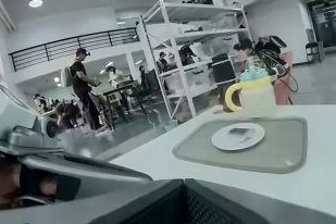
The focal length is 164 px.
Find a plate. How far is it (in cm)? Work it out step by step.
Position in the image: (237, 138)
Edge pixels: (211, 139), (264, 134)
Size in pixels = sqrt((264 - 211)**2 + (139 - 134)**2) = 53 px
True size ~ 15.1 cm
Depth = focal length * true size / size in pixels = 164 * 15.1 / 53 = 46.7 cm
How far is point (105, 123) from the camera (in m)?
3.180
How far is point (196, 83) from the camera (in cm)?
220.9
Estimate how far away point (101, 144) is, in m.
2.503
